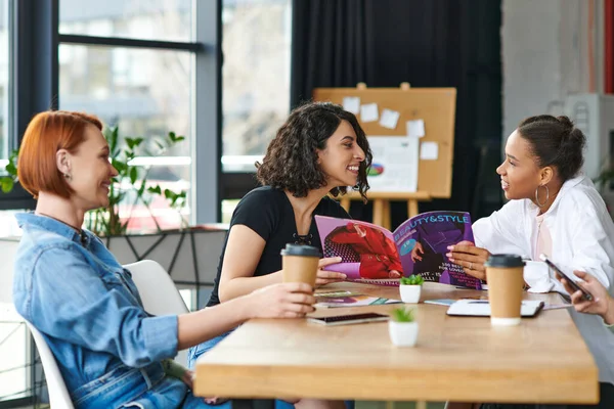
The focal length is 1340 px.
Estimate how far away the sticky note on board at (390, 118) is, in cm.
723.6
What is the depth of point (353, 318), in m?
2.73
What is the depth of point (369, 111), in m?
7.25
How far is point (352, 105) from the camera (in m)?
7.22
